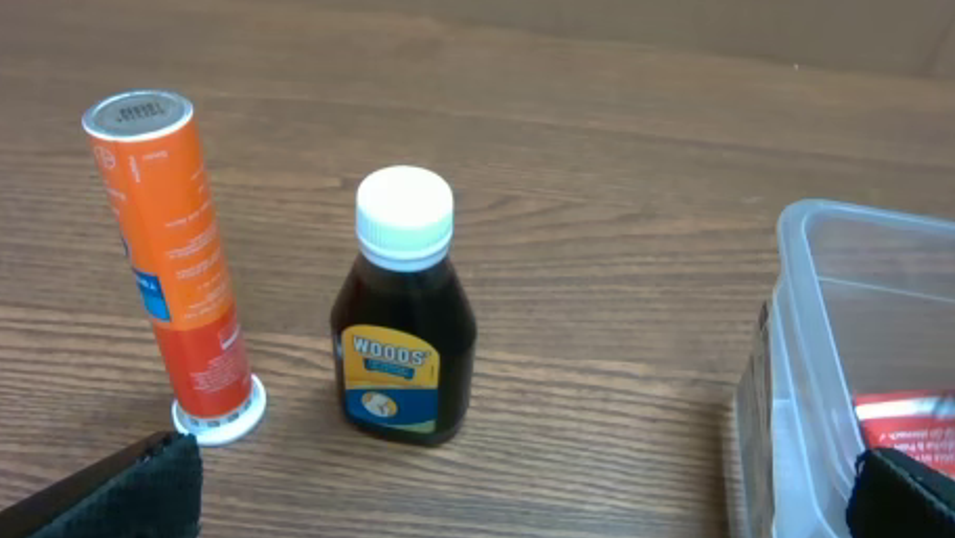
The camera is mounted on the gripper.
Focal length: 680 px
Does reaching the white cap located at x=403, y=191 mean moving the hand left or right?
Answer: Left.
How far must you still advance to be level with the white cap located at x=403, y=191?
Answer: 121 mm.
